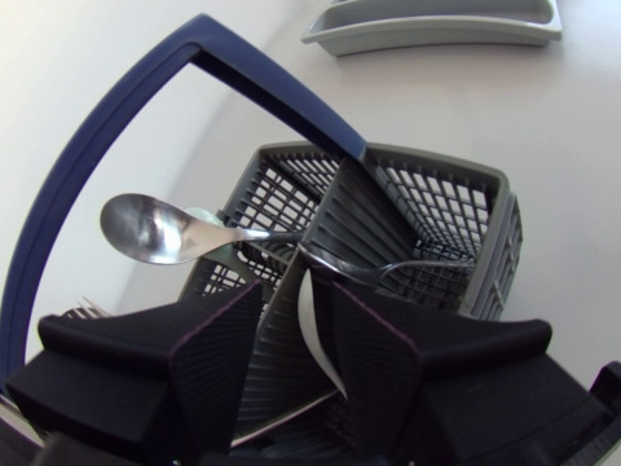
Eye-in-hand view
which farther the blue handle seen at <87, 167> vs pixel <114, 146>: pixel <114, 146>
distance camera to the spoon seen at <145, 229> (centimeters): 13
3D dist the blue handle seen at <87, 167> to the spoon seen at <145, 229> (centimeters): 8
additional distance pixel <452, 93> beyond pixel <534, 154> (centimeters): 7
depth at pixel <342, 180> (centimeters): 13
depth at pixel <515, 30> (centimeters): 18
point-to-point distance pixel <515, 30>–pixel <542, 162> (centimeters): 14
